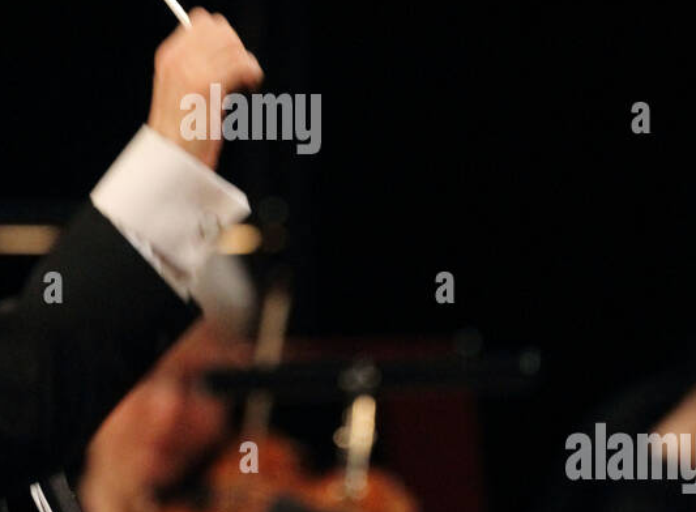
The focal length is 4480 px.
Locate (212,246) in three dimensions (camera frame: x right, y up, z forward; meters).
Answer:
(-0.11, 0.01, 3.59)

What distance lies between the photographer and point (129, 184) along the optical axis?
352cm

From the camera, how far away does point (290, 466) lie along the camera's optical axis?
10760mm

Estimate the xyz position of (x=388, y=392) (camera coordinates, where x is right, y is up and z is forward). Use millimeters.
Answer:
(70, -236, 7739)

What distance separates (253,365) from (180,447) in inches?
64.5

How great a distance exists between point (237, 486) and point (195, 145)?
6696 millimetres

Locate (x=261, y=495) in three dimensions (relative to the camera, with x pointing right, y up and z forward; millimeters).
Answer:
(-194, -540, 10102)

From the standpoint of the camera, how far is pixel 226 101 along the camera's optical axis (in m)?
3.74

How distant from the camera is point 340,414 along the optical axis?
11526 mm

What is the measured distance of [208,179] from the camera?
3506mm

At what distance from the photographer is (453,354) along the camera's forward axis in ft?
26.8

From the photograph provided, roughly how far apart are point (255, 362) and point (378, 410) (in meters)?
0.66

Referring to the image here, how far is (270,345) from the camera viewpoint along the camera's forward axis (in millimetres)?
10511

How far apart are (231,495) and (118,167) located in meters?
6.65

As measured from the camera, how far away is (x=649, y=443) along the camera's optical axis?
393 inches

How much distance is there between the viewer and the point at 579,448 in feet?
34.9

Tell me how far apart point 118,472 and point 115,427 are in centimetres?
13

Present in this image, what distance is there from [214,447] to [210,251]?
6903mm
